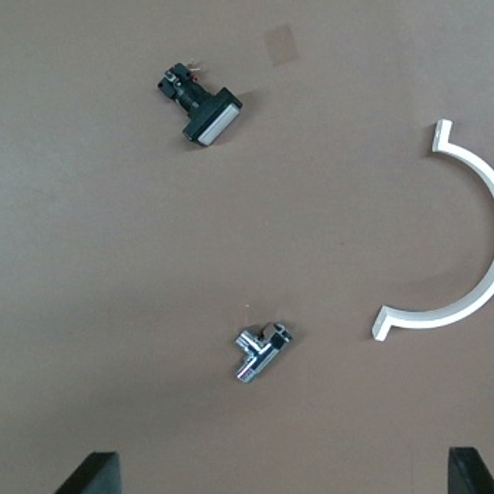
the white curved clip lateral offset from the gripper axis: Right 68 millimetres.
fingertip approach distance the white curved clip: 313 millimetres.
